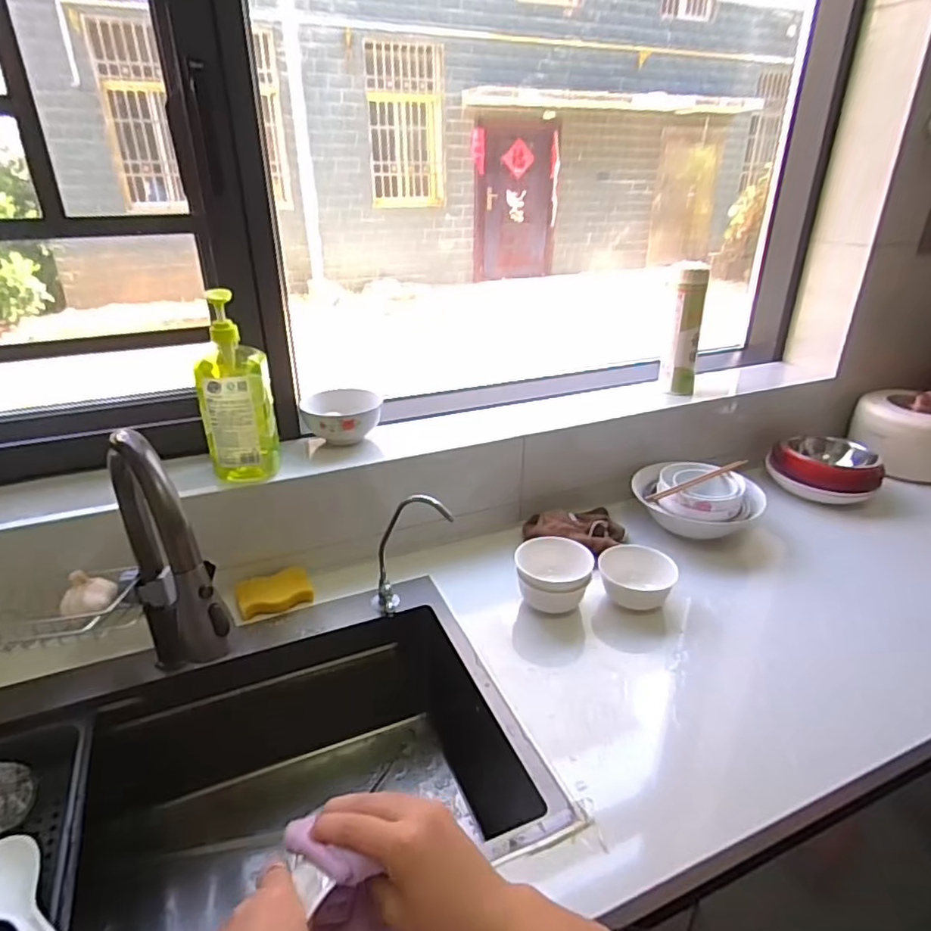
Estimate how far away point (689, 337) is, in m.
1.202
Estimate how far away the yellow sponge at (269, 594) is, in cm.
91.6
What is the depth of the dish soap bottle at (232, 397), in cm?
86.0
